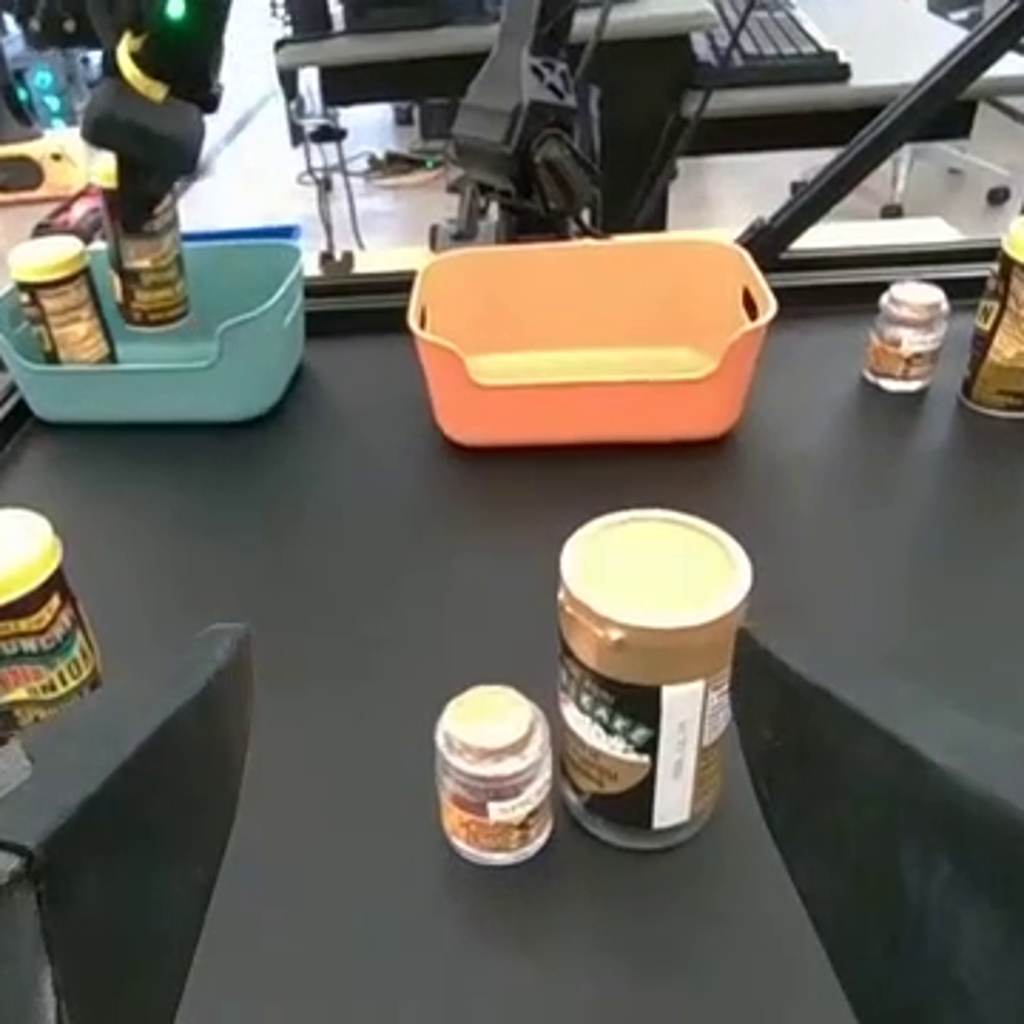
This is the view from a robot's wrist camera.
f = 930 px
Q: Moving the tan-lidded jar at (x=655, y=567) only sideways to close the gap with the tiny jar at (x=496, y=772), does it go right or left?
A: left
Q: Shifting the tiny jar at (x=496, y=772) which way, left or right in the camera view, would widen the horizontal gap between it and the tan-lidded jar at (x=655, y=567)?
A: left
